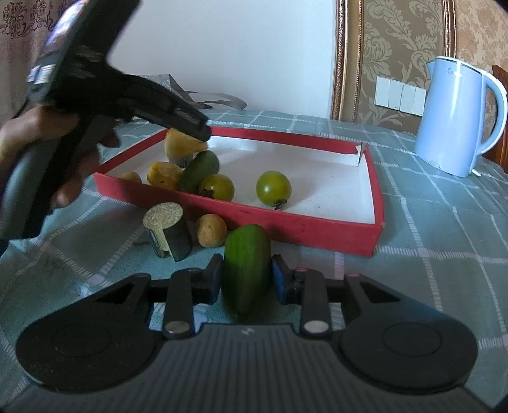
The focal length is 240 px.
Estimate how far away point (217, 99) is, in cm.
62.1
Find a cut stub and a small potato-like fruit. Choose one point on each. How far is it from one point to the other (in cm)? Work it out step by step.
Cut stub: at (164, 222), depth ≈ 16.6 cm
Small potato-like fruit: at (210, 227), depth ≈ 18.1 cm
Gap in the image plane ≈ 3.2 cm
Depth gap = 18.1 - 16.6 = 1.5 cm
Total distance = sqrt(gap in the image plane^2 + depth gap^2) = sqrt(3.2^2 + 1.5^2) = 3.5 cm
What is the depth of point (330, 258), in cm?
17.9
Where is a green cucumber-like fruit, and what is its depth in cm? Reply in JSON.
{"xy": [247, 251], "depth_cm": 12.9}
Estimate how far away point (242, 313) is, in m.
0.11
